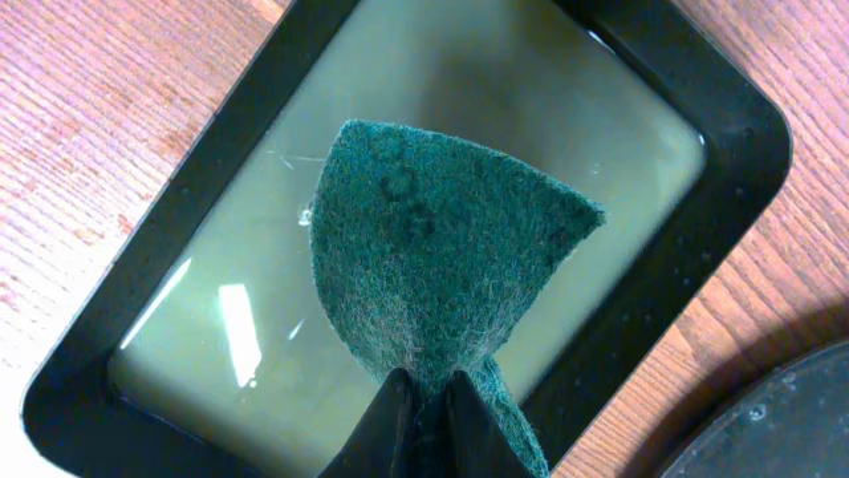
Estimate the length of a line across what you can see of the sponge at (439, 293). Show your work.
Actual span ≈ 5.1 cm
Opposite edges: (419, 388), (473, 144)
Apparent span = sqrt((473 - 419)^2 + (388 - 144)^2) = 250 px
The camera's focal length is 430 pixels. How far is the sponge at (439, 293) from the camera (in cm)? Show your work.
Depth = focal length * actual span / apparent span = 430 * 5.1 / 250 = 8.8 cm
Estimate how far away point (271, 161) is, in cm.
18.4
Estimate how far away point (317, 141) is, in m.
0.185
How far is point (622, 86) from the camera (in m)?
0.198
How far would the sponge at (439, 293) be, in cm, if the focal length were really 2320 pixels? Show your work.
Depth = focal length * actual span / apparent span = 2320 * 5.1 / 250 = 47.3 cm
